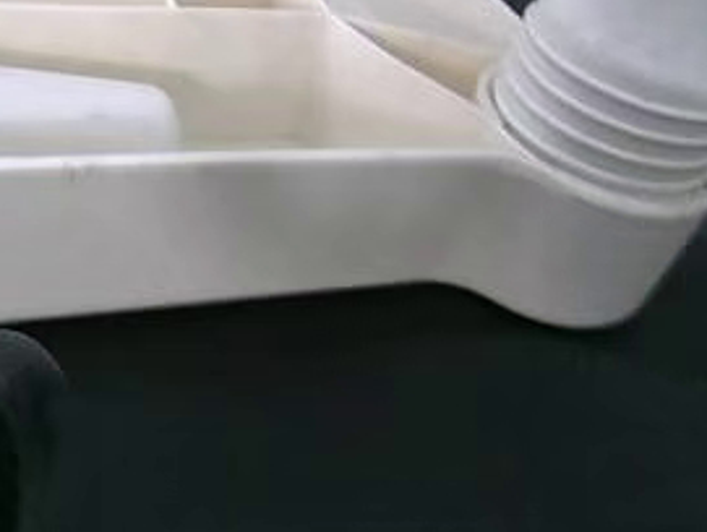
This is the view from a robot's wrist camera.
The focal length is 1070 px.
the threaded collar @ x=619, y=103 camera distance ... 202mm
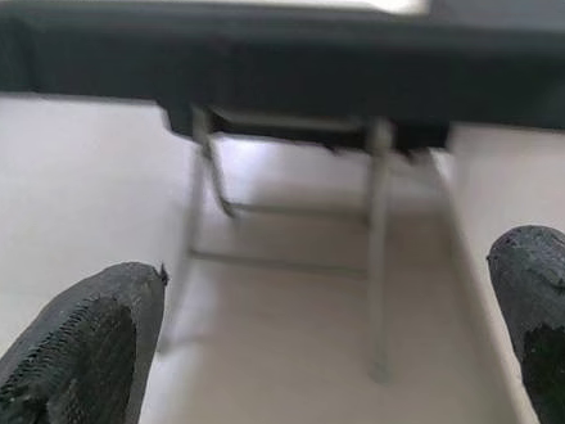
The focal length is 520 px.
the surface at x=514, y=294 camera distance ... 89mm
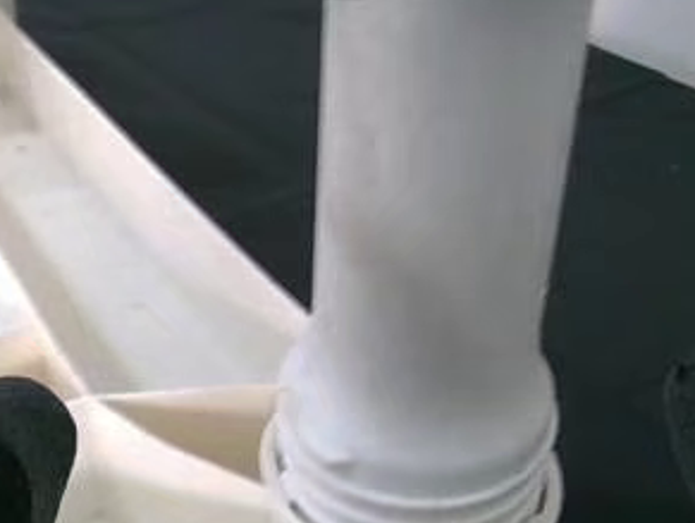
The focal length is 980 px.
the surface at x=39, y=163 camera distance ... 373mm
